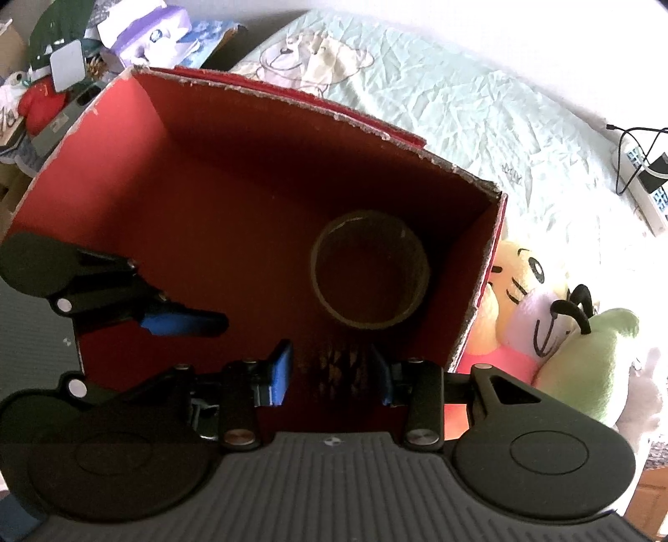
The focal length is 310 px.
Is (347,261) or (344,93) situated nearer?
(347,261)

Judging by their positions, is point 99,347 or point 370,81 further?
point 370,81

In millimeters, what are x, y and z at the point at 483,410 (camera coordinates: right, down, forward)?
(38, 34, 65)

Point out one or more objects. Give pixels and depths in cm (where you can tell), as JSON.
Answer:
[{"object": "red cardboard box", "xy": [217, 166]}, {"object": "pale green sheet", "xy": [417, 84], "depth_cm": 29.3}]

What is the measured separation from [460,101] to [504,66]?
0.519 ft

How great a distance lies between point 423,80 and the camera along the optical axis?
29.5 centimetres

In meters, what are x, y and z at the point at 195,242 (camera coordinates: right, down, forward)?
(-0.101, -0.023, 0.214)

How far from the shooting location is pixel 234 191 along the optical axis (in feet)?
0.744

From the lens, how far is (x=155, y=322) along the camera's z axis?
0.468ft

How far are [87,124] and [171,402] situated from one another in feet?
0.675

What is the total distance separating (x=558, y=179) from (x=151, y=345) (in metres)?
0.422

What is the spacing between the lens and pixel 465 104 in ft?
0.945

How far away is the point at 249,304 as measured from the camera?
203 mm

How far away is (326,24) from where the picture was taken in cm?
32.9

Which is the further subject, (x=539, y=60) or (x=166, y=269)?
(x=539, y=60)

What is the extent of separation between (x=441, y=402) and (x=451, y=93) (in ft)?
1.132

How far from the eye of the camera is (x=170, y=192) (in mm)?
225

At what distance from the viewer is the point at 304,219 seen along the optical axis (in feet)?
0.727
